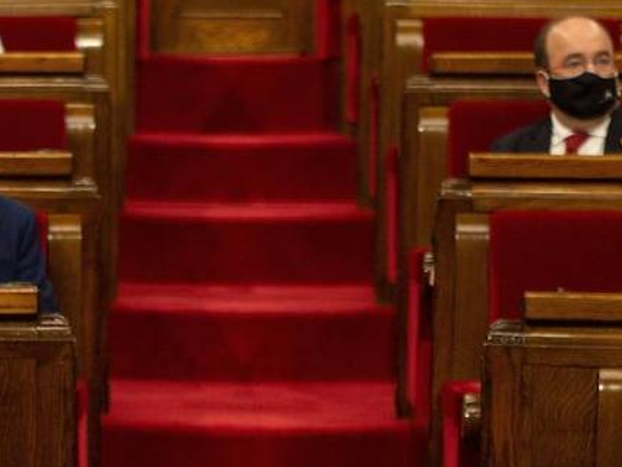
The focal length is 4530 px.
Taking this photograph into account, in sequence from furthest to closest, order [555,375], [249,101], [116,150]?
[249,101] > [116,150] > [555,375]

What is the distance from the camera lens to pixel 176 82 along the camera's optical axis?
6974mm

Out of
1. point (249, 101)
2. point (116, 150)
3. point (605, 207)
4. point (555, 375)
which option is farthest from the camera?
point (249, 101)

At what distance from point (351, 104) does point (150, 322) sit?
1.30m

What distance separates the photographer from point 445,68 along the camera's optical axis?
5013 millimetres

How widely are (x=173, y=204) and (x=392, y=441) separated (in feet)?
5.30

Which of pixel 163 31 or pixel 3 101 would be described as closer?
pixel 3 101

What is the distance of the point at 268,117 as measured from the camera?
23.0ft

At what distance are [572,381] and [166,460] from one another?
50.0 inches

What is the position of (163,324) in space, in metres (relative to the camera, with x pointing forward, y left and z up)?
(5.27, 0.17, -0.11)

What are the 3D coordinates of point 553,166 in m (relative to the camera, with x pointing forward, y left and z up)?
(4.24, -0.23, 0.06)

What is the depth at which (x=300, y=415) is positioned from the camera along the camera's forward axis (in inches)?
192

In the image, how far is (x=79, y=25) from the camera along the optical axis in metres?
5.74

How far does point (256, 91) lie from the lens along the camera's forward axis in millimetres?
7026

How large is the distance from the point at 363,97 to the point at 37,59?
116 centimetres

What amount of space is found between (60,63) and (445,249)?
0.96 m

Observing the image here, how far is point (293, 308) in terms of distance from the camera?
5.37 m

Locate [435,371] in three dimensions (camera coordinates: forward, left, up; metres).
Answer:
(4.17, -0.11, -0.13)

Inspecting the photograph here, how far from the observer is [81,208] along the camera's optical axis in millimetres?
4360

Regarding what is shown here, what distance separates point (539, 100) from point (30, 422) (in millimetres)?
1589

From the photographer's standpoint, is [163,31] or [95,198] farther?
[163,31]

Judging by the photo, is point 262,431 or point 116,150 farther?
point 116,150

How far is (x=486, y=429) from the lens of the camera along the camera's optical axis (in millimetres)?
3504
